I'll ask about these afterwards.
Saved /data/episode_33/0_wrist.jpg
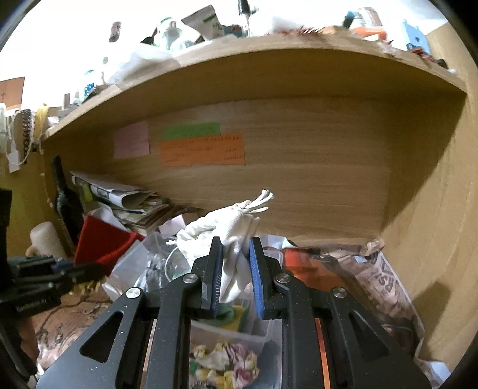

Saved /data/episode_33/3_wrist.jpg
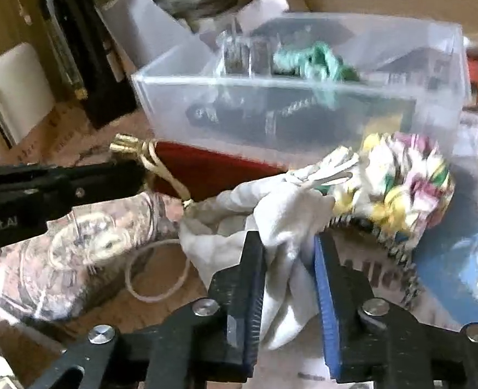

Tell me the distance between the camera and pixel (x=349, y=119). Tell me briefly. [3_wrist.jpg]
Somewhere near 19.7 centimeters.

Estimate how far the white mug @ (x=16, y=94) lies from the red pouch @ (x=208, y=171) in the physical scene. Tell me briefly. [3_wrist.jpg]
Roughly 36.1 centimeters in a straight line.

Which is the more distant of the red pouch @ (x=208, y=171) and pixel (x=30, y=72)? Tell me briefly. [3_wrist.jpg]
Pixel (x=30, y=72), by depth.

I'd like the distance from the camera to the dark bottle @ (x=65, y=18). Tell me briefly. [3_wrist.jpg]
About 33.2 centimeters.

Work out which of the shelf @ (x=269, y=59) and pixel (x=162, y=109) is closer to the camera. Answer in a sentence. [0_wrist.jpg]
Pretty sure it's the shelf @ (x=269, y=59).

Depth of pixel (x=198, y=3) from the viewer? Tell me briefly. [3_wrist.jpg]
Maybe 35.8 centimeters.

